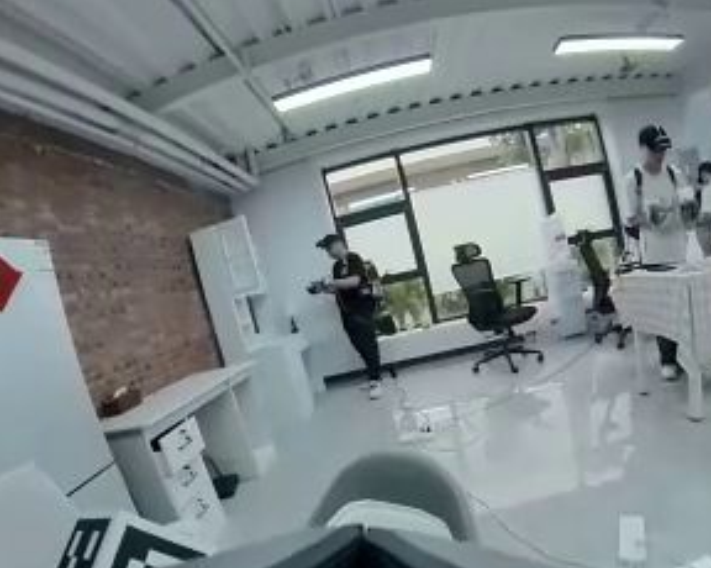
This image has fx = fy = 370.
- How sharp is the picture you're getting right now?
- It is rather soft and low in detail, with the edges of objects looking blurred.
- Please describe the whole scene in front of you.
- I'm looking across a bright room with a brick wall on the left and a wide, dark-framed window at the back. A person in dark clothes stands near the window holding something, and others stand by a cloth-covered table on the right. White desks line the left side, and cables run across the shiny floor.
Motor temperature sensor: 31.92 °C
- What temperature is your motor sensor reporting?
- 31.92 °C
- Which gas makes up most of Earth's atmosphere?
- Nitrogen
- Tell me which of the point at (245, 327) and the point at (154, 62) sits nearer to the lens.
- The point at (154, 62).
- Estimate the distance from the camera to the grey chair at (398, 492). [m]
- 0.53 m.
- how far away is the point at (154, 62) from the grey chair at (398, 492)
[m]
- 2.99 m.
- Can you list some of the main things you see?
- I see people in caps, wheeled chairs, white desks, a table with a checked cloth, a shelf unit and a large window.
